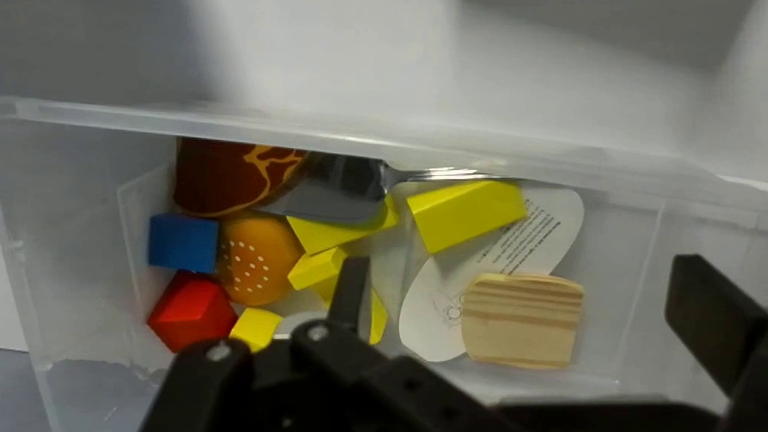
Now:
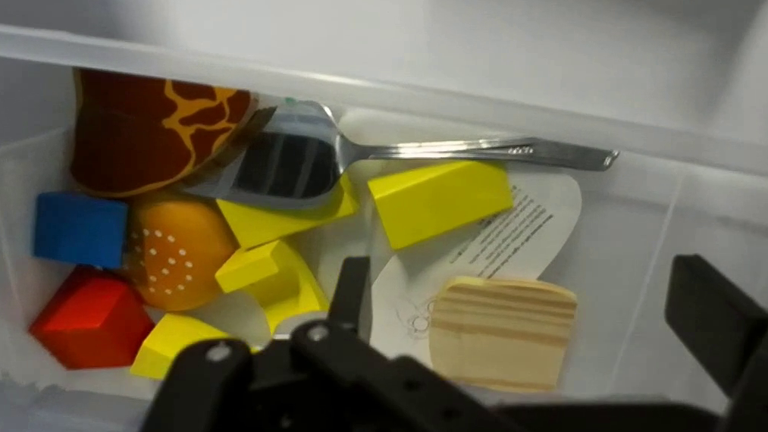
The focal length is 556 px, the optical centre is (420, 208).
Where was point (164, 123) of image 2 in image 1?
[245, 158]
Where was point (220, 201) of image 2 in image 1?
[290, 218]
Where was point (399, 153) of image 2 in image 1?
[432, 176]
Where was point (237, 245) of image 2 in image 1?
[303, 252]
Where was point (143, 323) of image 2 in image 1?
[230, 315]
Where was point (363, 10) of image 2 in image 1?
[400, 61]
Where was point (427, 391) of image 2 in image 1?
on the gripper
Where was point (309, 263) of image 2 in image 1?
hidden
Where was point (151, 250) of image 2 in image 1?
[236, 257]
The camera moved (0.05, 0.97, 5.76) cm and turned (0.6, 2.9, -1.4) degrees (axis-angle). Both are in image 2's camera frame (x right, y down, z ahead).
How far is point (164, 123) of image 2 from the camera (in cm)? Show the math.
Match in image 1: (245, 158)
Lens distortion: small
Without the rotation = (245, 158) rotated by (-0.6, -2.9, 1.4) degrees = (215, 158)
Parallax in x = 215 - 164 = 51 px
Pixels from centre = 215 - 420 = -205 px
Depth = (focal length × move right - pixels from centre × move ahead) / parallax = (556 × 0.05 - (-205) × 5.76) / 51 = (27.8 - (-1180.8)) / 51 = 1208.6 / 51 = 23.7 cm
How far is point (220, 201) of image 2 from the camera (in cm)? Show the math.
Match in image 1: (290, 218)
Lens distortion: small
Without the rotation = (290, 218) rotated by (-0.6, -2.9, 1.4) degrees = (260, 220)
Parallax in x = 260 - 220 = 40 px
Pixels from centre = 260 - 420 = -160 px
Depth = (focal length × move right - pixels from centre × move ahead) / parallax = (556 × 0.05 - (-160) × 5.76) / 40 = (27.8 - (-921.6)) / 40 = 949.4 / 40 = 23.7 cm
